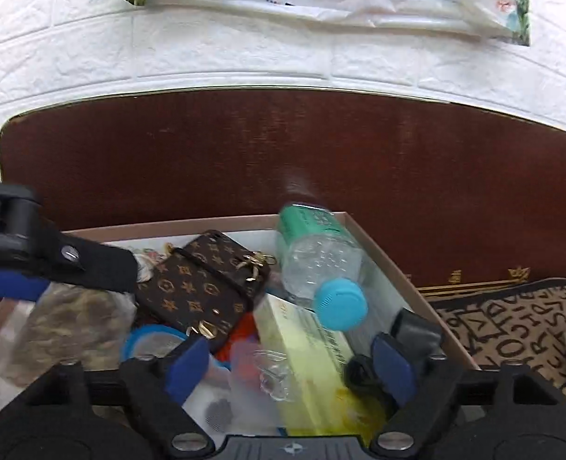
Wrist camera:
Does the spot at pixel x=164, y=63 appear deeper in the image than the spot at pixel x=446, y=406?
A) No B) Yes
B
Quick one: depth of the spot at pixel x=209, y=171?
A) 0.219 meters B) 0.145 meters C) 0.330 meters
C
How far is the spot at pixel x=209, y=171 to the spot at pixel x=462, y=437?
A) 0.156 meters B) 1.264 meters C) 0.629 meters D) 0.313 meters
D
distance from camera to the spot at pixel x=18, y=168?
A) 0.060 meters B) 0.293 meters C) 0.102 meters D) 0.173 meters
B
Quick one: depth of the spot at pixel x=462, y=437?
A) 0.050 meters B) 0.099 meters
A
